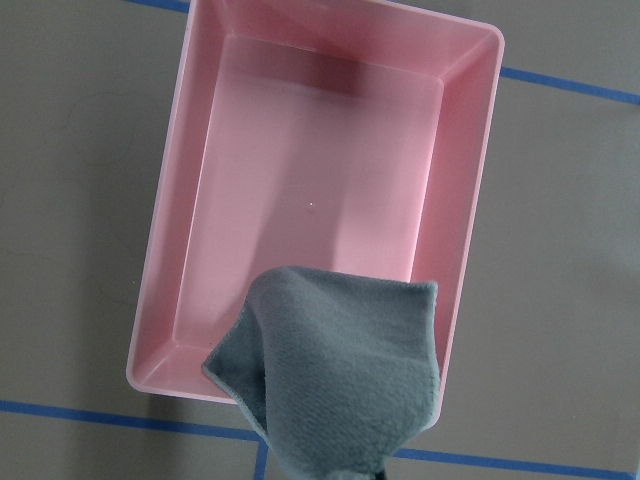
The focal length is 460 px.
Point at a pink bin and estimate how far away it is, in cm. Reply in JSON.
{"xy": [330, 122], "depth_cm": 45.4}
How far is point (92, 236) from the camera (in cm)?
43.9
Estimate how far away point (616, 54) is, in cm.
48.3
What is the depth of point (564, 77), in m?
0.478
